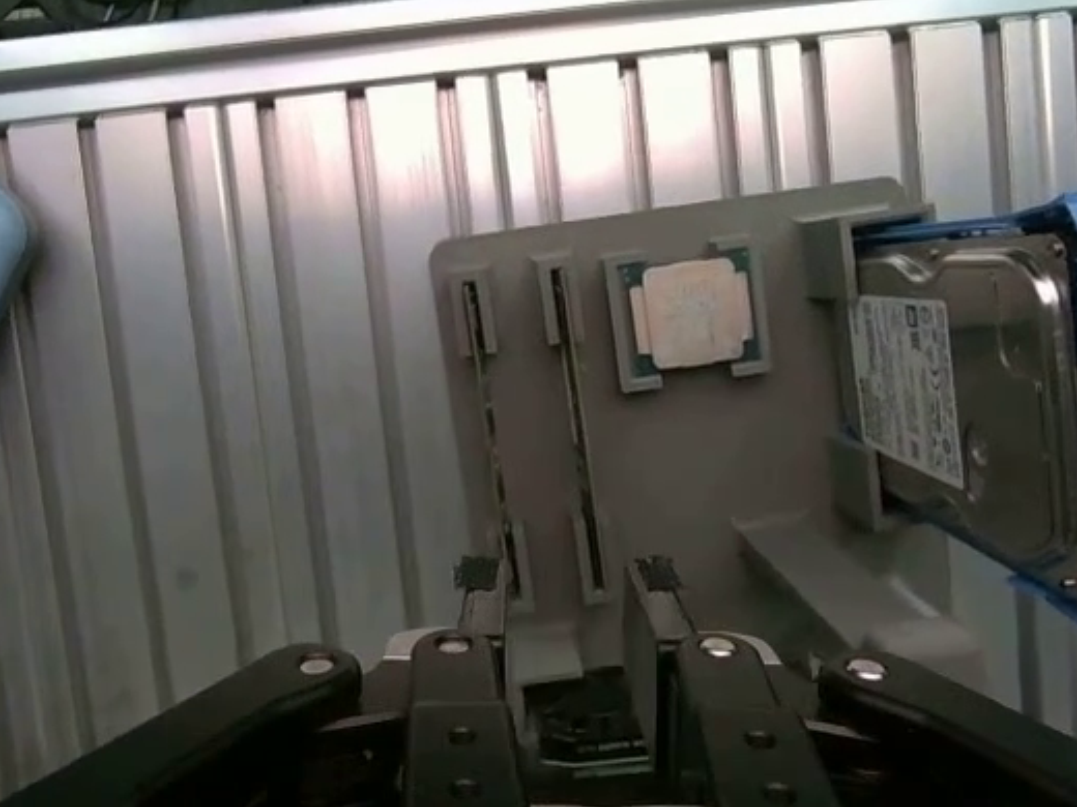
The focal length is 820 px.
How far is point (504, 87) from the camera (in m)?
0.356
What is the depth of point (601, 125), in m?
0.356
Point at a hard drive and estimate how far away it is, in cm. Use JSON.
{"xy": [1007, 437], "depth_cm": 23.4}
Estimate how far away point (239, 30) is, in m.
0.352
